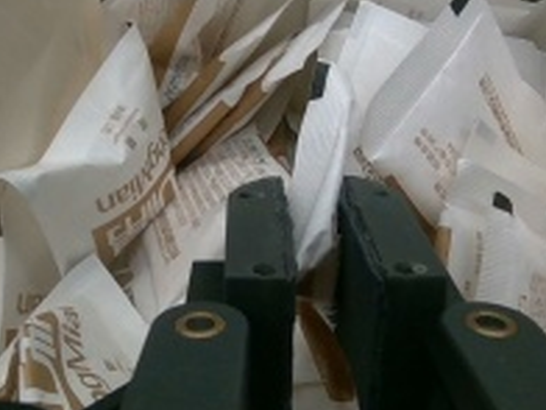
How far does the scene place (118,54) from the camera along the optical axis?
14.5 centimetres

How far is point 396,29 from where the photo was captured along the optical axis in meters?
0.149

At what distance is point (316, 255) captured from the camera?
9.7cm

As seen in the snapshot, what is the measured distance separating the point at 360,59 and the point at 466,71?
0.024 metres

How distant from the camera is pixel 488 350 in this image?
6.6 cm

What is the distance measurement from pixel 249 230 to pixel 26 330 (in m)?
0.054

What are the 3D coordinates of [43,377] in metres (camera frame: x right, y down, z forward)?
(-0.038, 0.029, 0.100)

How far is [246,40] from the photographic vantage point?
15.4 centimetres

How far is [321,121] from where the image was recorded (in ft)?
0.382

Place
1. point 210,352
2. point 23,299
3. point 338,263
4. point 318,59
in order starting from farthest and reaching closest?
point 318,59 > point 23,299 > point 338,263 > point 210,352

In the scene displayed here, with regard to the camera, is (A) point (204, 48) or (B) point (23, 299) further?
(A) point (204, 48)

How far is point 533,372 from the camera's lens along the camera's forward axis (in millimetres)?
63

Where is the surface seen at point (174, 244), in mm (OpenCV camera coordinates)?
(-24, 9, 146)

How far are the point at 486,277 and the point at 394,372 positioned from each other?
1.26 inches

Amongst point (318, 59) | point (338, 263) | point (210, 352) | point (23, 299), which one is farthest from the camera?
point (318, 59)

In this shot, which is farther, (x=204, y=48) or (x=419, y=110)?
(x=204, y=48)

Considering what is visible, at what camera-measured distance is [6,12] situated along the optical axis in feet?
0.369

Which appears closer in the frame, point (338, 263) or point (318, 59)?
point (338, 263)

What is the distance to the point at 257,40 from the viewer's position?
0.498ft

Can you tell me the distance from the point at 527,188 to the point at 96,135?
0.333 ft

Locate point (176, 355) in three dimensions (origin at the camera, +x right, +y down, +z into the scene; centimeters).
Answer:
(-1.0, 1.6, 6.4)

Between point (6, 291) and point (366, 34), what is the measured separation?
0.320 feet

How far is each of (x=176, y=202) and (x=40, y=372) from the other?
6.2 cm
